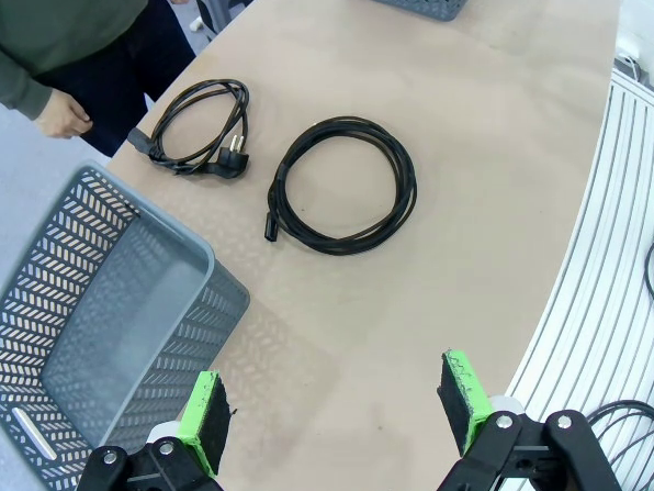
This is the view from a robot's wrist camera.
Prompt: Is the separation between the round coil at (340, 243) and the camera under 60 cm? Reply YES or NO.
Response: YES.

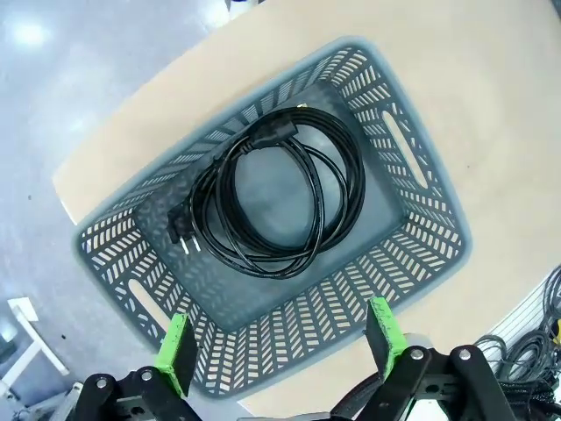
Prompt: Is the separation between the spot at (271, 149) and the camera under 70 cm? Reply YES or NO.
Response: YES.

